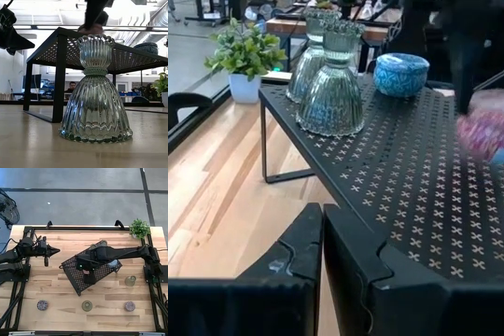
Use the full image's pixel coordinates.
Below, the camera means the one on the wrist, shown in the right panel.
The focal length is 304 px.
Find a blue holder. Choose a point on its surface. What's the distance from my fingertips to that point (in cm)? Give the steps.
Where the fingertips would meet: pixel (323, 223), depth: about 11.0 cm
Blue holder: pixel (402, 76), depth: about 35.0 cm
Ahead = object depth - fingertip depth = 35.0 - 11.0 = 24.0 cm
Right of the fingertips: about 11.5 cm
Down from the fingertips: about -12.9 cm
Straight-line distance = sqrt(ahead^2 + right^2 + down^2) = sqrt(24.0^2 + 11.5^2 + (-12.9)^2) = 29.6 cm
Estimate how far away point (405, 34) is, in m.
0.60
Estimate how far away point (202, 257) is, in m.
0.33
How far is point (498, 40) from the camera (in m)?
1.54
